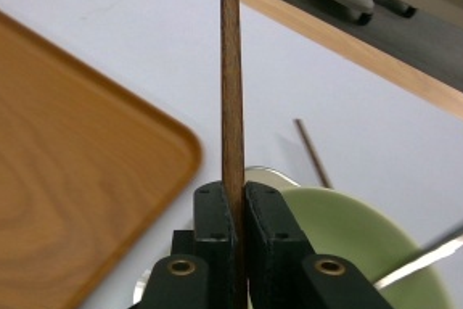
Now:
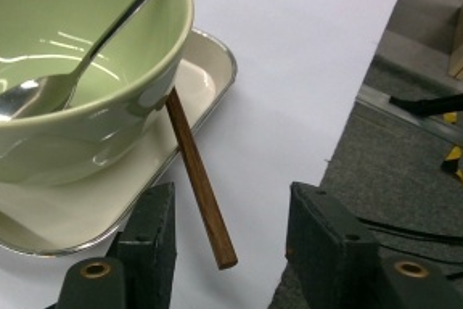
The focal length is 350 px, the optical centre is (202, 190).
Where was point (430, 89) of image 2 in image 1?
out of view
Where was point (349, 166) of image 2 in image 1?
hidden
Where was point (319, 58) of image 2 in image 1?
[462, 250]
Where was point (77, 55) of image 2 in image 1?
hidden
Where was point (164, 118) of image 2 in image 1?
out of view
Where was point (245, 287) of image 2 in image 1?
out of view
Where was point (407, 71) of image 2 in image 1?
hidden
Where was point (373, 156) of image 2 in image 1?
hidden
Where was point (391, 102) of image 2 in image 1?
hidden
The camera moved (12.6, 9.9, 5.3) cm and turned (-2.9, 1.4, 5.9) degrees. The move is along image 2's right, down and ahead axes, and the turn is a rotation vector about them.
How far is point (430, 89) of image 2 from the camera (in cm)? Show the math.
In image 1: out of view, so can't triangulate
Estimated depth ≈ 124.2 cm
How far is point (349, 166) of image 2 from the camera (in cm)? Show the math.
In image 1: hidden, so can't triangulate
Estimated depth ≈ 100.1 cm
